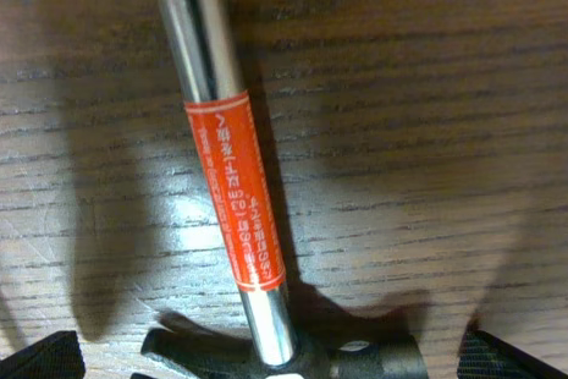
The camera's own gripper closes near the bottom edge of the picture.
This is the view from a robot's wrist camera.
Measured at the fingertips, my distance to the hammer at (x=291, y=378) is 1.3 centimeters.
